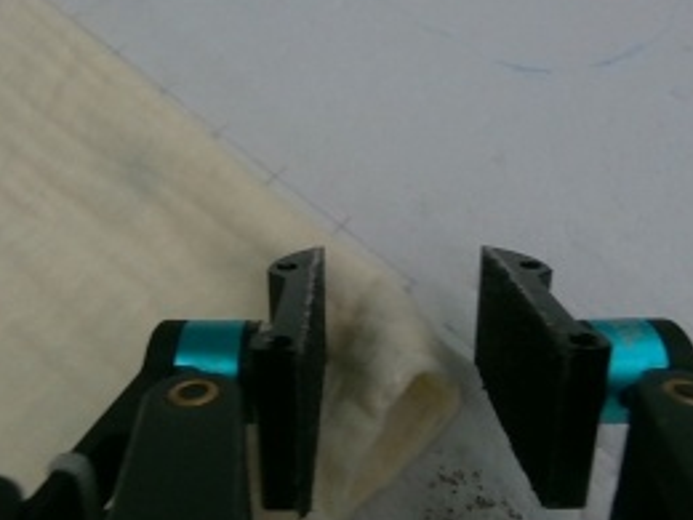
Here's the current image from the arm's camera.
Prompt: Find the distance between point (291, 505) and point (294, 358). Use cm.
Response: Around 2.0 cm.

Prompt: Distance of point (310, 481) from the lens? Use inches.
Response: Around 3.0 in.

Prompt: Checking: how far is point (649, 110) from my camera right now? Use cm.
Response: Around 13.8 cm.

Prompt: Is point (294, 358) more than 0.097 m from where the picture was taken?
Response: No.

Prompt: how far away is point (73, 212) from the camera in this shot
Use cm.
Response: Around 12.6 cm.

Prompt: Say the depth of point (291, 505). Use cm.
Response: Around 7.2 cm.

